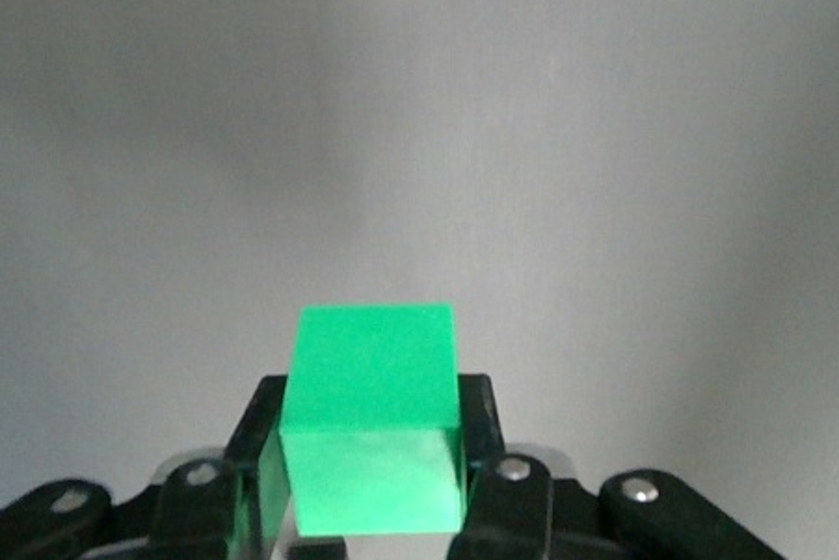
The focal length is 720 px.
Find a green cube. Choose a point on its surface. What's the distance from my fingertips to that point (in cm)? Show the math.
Where the fingertips would meet: pixel (377, 448), depth ≈ 16.4 cm
Green cube: pixel (372, 417), depth ≈ 13.7 cm
Forward = object depth − fingertip depth = 13.7 − 16.4 = -2.7 cm
Right of the fingertips ≈ 0.1 cm
Down from the fingertips ≈ -1.6 cm
Distance = √(forward² + right² + down²) = √((-2.7)² + 0.1² + (-1.6)²) = 3.1 cm
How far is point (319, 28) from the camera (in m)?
0.248
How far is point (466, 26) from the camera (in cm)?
25.1
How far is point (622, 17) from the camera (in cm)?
25.2
